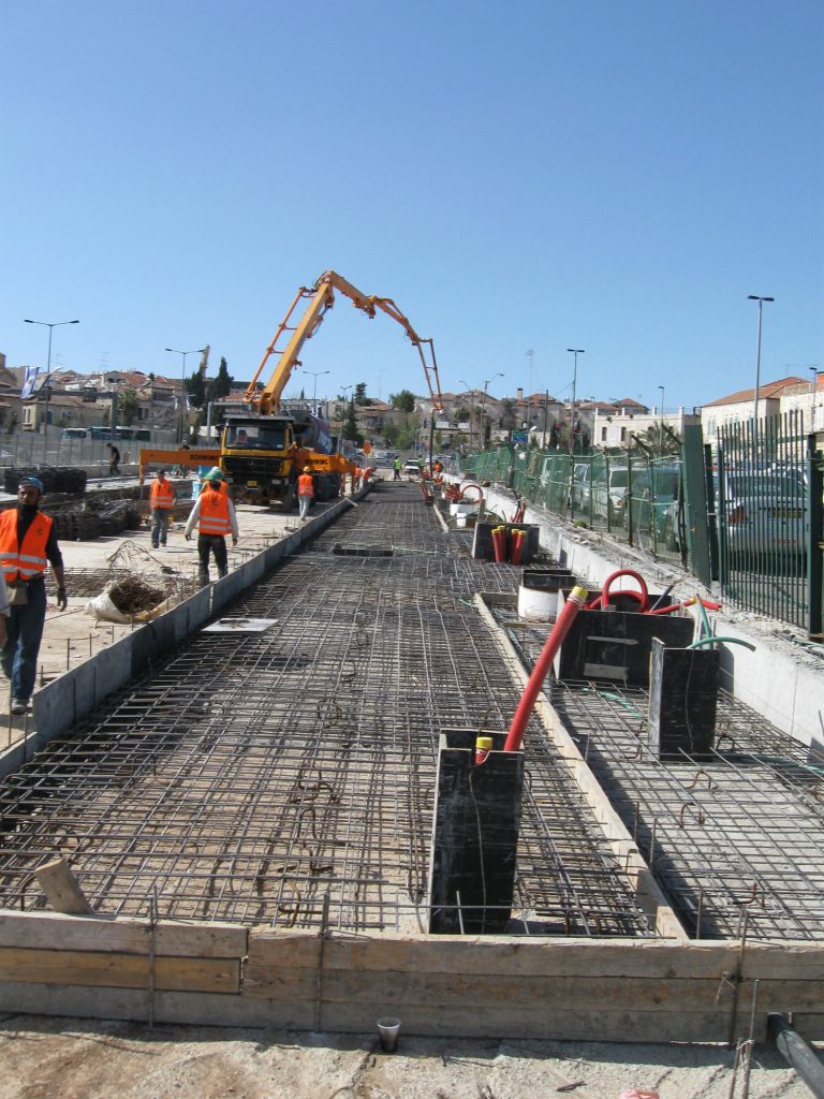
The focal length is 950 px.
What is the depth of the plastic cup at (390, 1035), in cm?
324.2
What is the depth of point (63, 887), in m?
3.414
